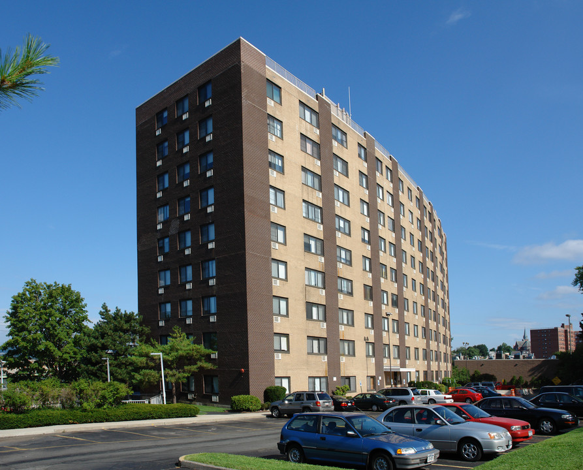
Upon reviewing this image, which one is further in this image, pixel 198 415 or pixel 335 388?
pixel 335 388

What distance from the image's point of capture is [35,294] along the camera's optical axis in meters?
49.9

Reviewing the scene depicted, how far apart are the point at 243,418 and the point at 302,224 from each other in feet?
63.0

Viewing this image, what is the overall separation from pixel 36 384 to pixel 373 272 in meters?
38.2

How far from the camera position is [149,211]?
5244 centimetres

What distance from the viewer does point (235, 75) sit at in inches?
1746

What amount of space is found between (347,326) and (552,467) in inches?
1640

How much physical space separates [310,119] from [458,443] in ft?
129

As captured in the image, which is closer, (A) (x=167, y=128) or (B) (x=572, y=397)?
(B) (x=572, y=397)

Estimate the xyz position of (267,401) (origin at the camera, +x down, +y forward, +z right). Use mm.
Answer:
(12533, 40125, -1815)

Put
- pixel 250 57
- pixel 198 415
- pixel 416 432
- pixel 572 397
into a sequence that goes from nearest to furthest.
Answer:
pixel 416 432 < pixel 572 397 < pixel 198 415 < pixel 250 57

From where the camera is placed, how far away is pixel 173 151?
165 feet

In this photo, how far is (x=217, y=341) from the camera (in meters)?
42.4

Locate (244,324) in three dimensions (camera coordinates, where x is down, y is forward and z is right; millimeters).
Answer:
(6737, 40375, -3554)

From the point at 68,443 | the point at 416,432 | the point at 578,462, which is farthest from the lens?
the point at 68,443

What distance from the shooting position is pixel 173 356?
132 ft

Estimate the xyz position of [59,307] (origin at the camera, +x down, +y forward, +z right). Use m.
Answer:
(6.84, 50.16, -21.83)

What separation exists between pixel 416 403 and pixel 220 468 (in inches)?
1058

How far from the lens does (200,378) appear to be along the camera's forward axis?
142 feet

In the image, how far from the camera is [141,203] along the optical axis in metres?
53.5

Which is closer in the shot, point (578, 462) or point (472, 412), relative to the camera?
point (578, 462)

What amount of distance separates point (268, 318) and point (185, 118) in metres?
20.4

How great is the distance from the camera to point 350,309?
54.2 meters
